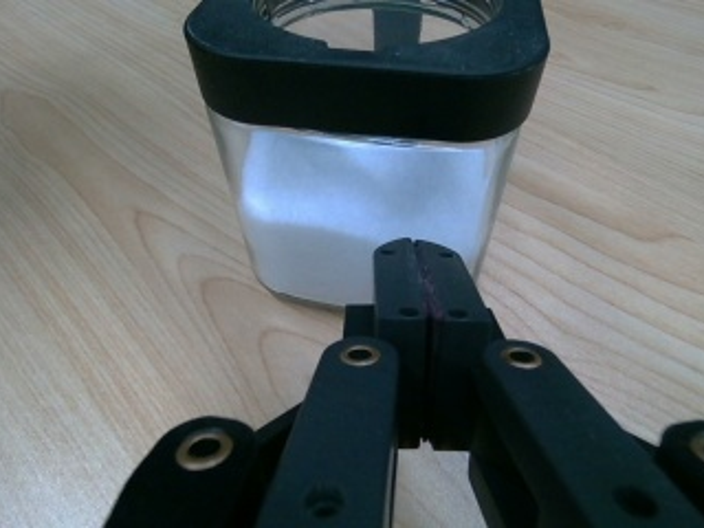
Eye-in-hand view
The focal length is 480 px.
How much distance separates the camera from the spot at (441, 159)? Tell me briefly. 0.103 m, roughly.
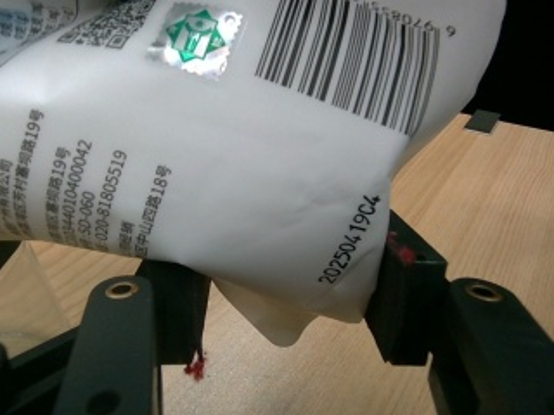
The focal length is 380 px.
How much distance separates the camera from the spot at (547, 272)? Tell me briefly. 0.209 m, roughly.
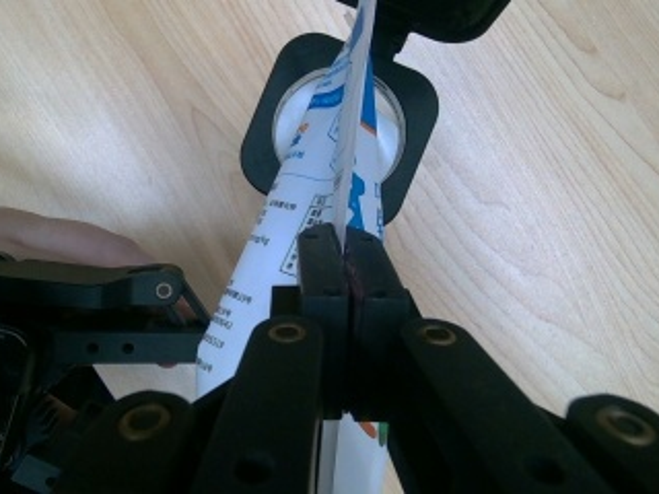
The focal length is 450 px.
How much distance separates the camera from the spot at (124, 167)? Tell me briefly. 0.265 m, roughly.
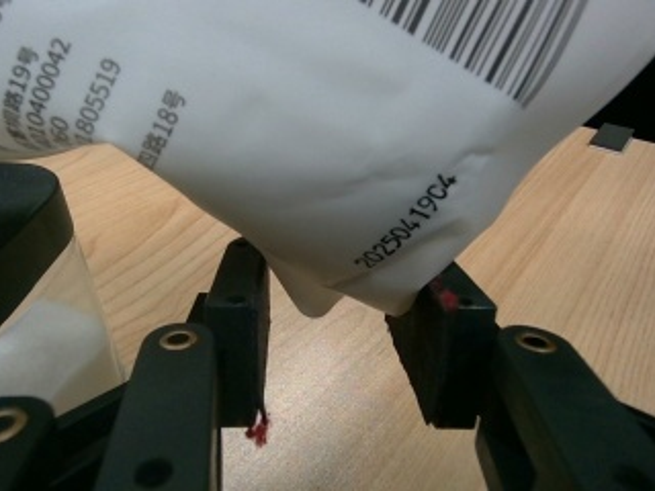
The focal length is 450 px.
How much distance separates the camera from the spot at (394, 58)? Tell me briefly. 0.056 m, roughly.
